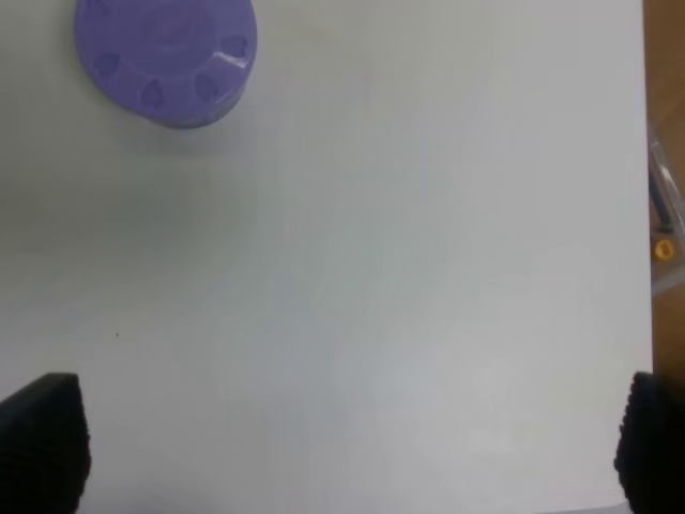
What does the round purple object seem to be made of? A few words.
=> Shiny, hard plastic
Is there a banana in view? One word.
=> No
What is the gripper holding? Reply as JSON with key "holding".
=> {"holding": null}
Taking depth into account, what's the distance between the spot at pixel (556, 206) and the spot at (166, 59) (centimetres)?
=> 21.3
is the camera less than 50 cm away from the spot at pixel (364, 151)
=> Yes.
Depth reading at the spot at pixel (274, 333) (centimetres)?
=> 33.6
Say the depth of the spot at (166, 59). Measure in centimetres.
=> 27.6
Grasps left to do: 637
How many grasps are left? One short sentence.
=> There are 637 grasps left to do.
